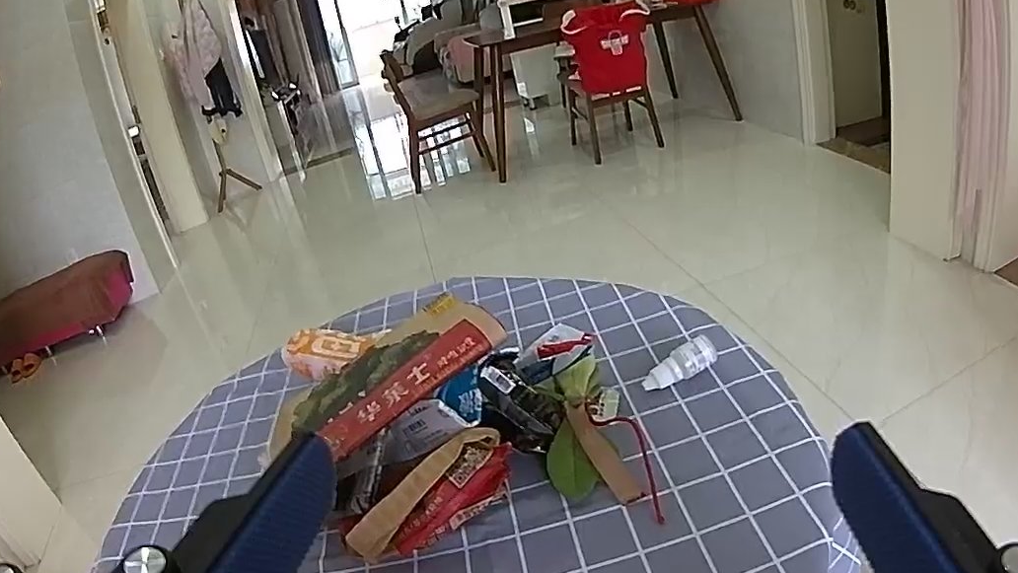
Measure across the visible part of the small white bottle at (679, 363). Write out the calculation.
Real size: about 5.7 cm
Edges: (642, 382), (713, 347)
Size in pixels = sqrt((713 - 642)^2 + (382 - 347)^2) = 79 px
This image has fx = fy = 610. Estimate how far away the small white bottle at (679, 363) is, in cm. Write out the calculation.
Depth = focal length * real size / size in pixels = 610 * 5.7 / 79 = 44.0 cm
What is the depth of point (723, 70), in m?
3.246
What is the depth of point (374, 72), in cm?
497.7
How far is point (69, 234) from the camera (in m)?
2.355
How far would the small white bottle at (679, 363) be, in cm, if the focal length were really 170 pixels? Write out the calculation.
Depth = focal length * real size / size in pixels = 170 * 5.7 / 79 = 12.3 cm
